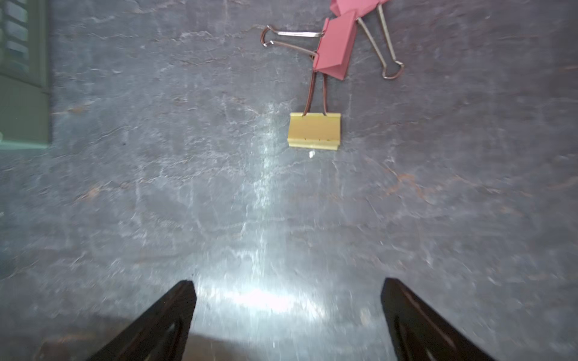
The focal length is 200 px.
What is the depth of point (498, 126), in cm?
19.4
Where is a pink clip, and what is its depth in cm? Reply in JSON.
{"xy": [336, 46], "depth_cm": 19.5}
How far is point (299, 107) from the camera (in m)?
0.219
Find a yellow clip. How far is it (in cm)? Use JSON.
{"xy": [314, 129], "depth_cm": 19.8}
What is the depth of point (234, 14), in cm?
22.6
